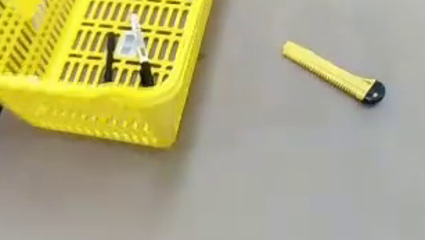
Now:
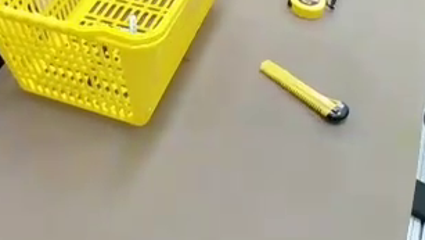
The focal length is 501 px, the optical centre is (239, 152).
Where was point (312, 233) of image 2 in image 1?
[363, 237]
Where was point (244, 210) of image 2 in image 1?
[291, 223]
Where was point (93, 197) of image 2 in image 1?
[134, 236]
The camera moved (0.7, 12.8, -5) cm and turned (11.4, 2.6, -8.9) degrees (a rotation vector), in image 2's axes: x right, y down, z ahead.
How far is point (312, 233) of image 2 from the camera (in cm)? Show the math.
Match in image 1: (363, 237)
Lens distortion: small
With the camera's turn undone = (363, 237) rotated by (-11.4, -2.6, 8.9) degrees = (322, 361)
Parallax in y = 361 - 233 = 128 px
Pixels from centre = 361 - 152 = 209 px
Depth = (focal length · move down - pixels from centre · move ahead) / parallax = (501 · 12.8 - 209 · (-5)) / 128 = (6412.8 - (-1045)) / 128 = 7457.8 / 128 = 58.3 cm
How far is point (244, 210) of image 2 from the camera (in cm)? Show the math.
Match in image 1: (291, 223)
Lens distortion: small
With the camera's turn undone = (291, 223) rotated by (-11.4, -2.6, 8.9) degrees = (250, 334)
Parallax in y = 334 - 210 = 124 px
Pixels from centre = 334 - 152 = 182 px
Depth = (focal length · move down - pixels from centre · move ahead) / parallax = (501 · 12.8 - 182 · (-5)) / 124 = (6412.8 - (-910)) / 124 = 7322.8 / 124 = 59.1 cm
